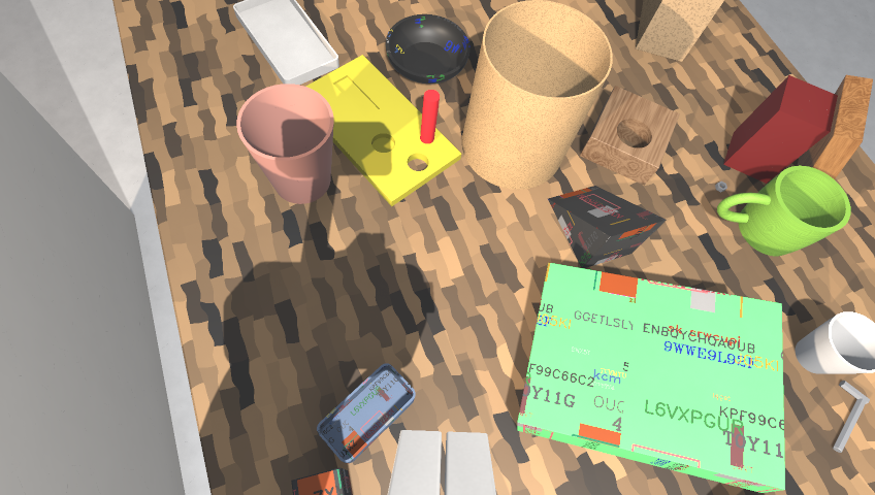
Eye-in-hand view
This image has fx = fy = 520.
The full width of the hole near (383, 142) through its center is 1.0 in.
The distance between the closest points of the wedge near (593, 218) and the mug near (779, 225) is 3.5 in.
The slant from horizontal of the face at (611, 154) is 90 degrees.
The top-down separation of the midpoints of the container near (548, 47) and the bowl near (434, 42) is 5.7 in.
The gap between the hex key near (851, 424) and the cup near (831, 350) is 0.5 in.
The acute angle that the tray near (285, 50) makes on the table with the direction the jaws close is 53 degrees.
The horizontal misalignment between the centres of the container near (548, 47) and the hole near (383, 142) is 5.4 in.
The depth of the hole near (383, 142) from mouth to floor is 0.3 in.
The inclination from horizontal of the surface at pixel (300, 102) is 82 degrees.
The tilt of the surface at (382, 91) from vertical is 90 degrees.
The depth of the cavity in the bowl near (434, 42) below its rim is 0.9 in.
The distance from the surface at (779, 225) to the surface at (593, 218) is 7.0 in.
